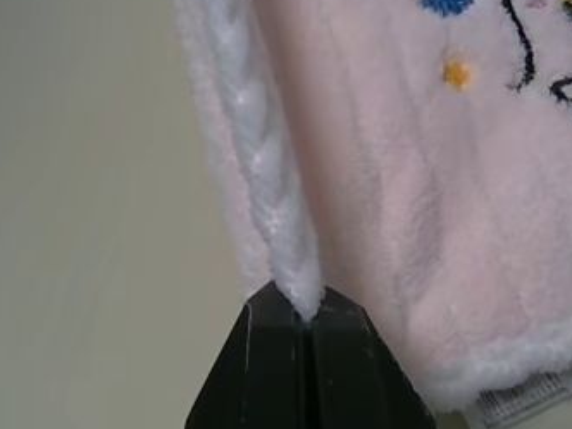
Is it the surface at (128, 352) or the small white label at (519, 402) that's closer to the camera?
The small white label at (519, 402).
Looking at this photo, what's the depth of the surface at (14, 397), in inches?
6.2 in.
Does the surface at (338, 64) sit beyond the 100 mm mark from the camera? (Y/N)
Y.
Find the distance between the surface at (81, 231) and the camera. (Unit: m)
0.165 m.
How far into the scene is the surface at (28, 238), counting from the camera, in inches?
6.6 in.
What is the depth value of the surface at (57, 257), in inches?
6.5 in.
